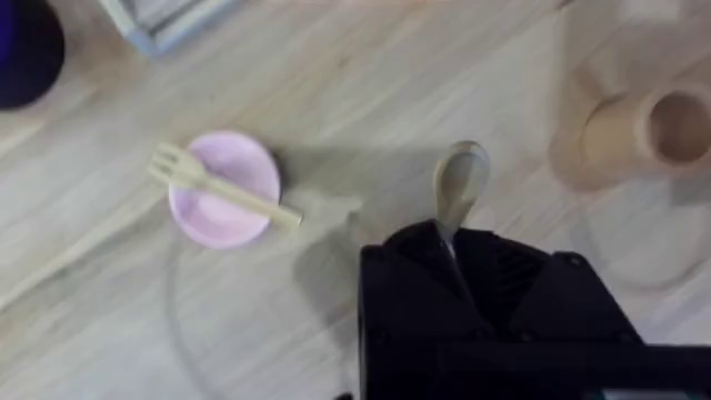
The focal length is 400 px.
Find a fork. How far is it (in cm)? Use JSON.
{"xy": [222, 190], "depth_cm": 29.6}
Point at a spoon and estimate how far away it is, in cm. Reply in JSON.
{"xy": [460, 190], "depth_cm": 20.0}
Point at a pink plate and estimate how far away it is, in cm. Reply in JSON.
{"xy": [222, 217], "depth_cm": 29.7}
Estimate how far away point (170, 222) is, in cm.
30.0
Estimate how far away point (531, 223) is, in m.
0.307
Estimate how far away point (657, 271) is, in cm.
31.0
